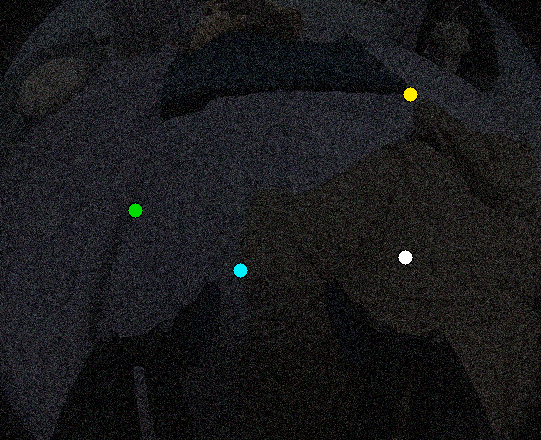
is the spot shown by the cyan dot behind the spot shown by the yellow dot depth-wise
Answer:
No
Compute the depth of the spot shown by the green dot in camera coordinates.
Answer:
0.138 metres
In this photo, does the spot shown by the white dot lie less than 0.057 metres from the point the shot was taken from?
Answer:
No
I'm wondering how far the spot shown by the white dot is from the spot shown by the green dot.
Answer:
0.188 metres
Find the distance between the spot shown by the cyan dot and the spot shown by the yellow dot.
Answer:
0.452 metres
